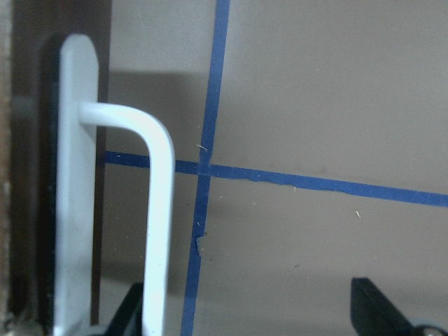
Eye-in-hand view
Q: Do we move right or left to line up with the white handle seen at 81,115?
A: left
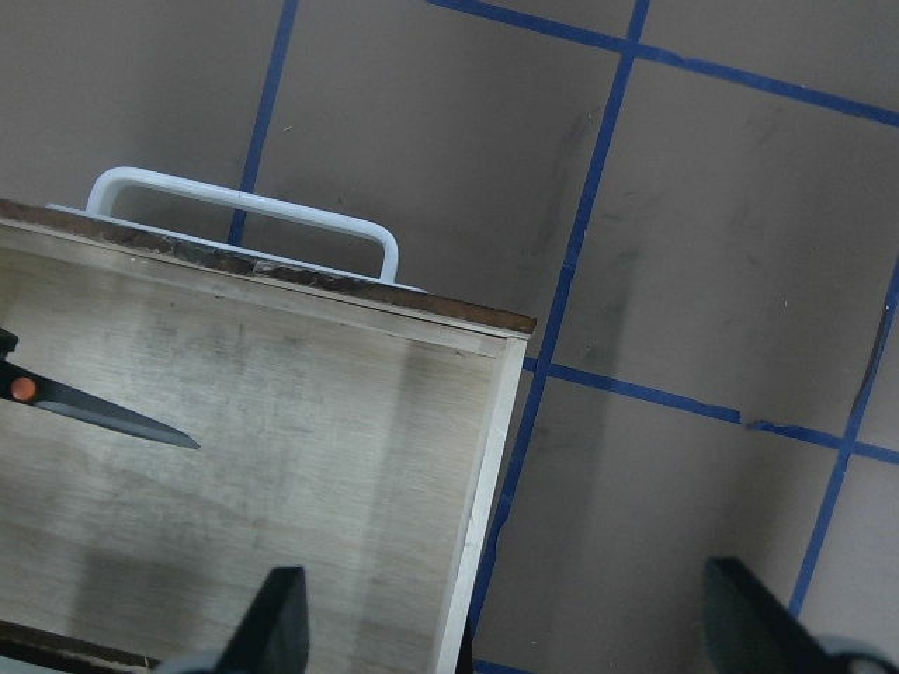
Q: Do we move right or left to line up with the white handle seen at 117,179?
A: left
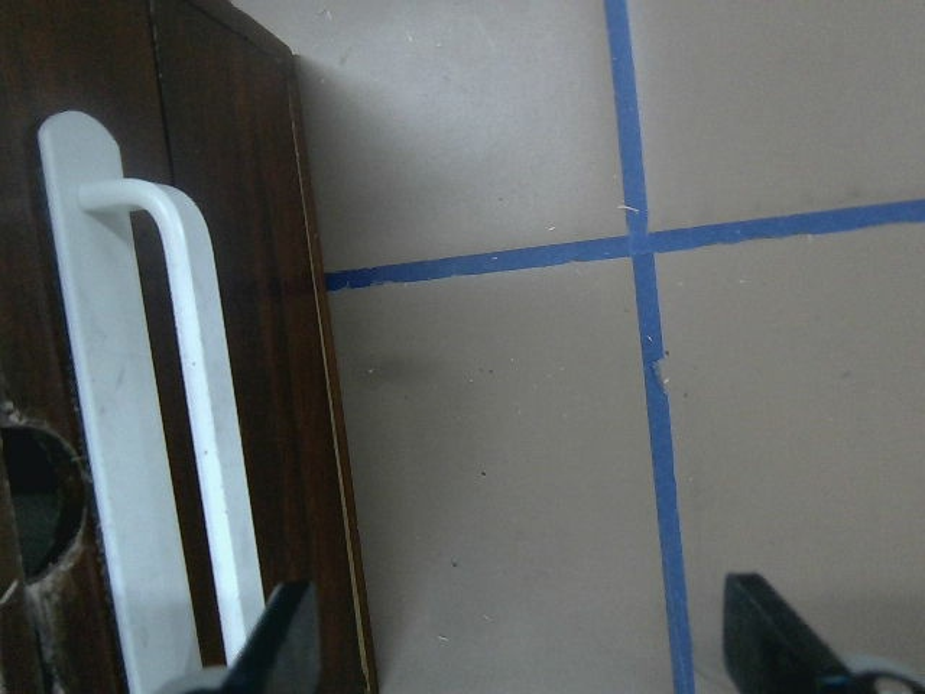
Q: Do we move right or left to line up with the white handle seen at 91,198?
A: left
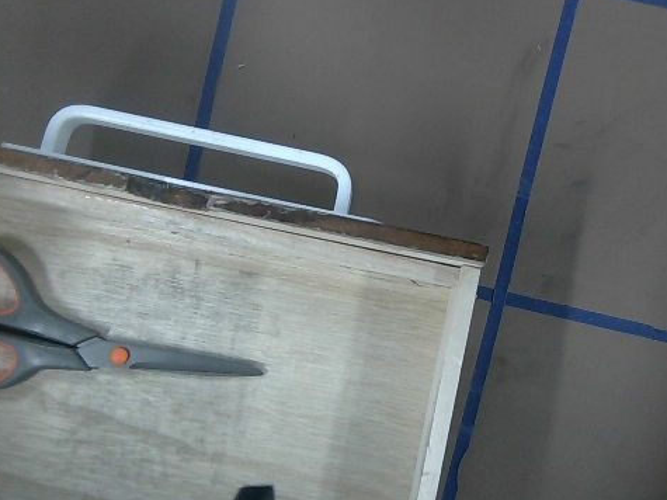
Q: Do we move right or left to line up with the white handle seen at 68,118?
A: left
